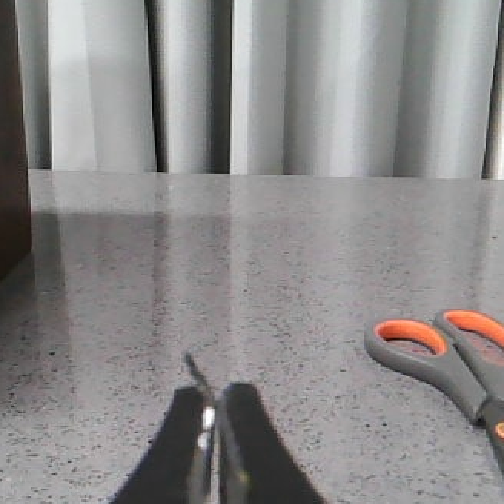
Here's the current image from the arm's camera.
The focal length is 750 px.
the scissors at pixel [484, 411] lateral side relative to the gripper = right
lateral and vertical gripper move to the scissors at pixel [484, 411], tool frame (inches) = 4.5 right and 4.5 down
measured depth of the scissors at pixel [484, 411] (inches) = 12.8
